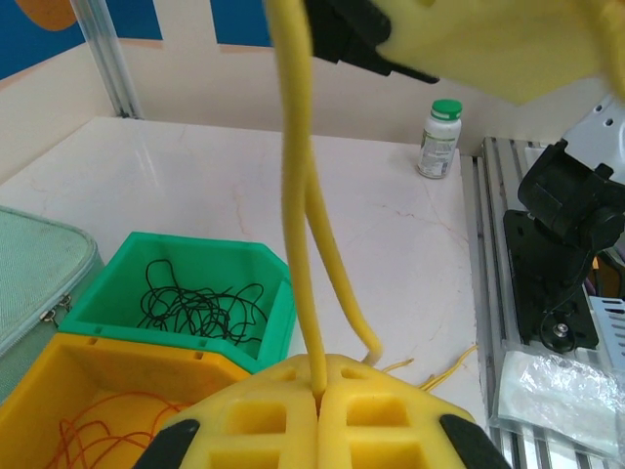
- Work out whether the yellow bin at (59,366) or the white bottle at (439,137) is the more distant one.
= white bottle
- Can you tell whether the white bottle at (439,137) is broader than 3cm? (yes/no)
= yes
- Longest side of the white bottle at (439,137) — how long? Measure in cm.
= 11.5
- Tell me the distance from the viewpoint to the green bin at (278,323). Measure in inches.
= 13.8
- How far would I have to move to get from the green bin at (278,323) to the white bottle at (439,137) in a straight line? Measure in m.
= 0.354
